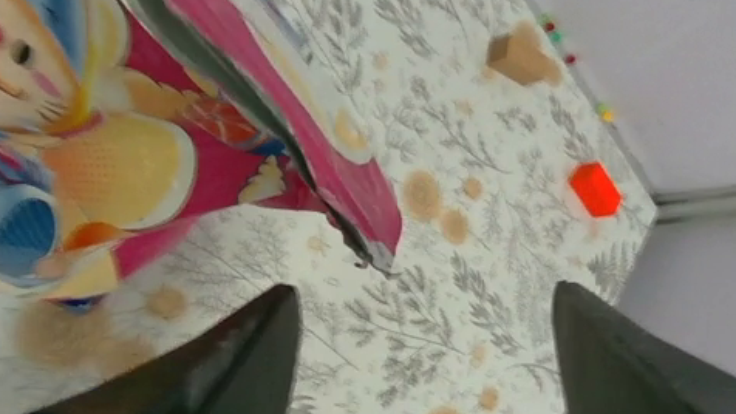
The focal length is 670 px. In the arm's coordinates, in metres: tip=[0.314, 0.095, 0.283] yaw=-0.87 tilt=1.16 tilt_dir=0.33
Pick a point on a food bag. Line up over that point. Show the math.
Food bag: at (10, 136)
Spot straight below the gripper: (102, 307)
Gap right in the image: about -0.071 m
Gap up in the image: about 0.046 m
Image right, in the arm's axes = (cos(yaw), sin(yaw)) = (cos(-0.87), sin(-0.87)) = (0.645, -0.764)
Image up, in the arm's axes = (-sin(yaw), cos(yaw)) = (0.764, 0.645)
Move = gap right * image right + gap up * image up = -0.071 * (0.645, -0.764) + 0.046 * (0.764, 0.645) = (-0.011, 0.084) m
Goal = tip + move = (0.314, 0.095) + (-0.011, 0.084) = (0.303, 0.179) m
Distance to move = sqrt((-0.011)^2 + 0.084^2) = 0.085 m
Lined up before the move (within 0.02 m)? 0.085 >= 0.02, so no
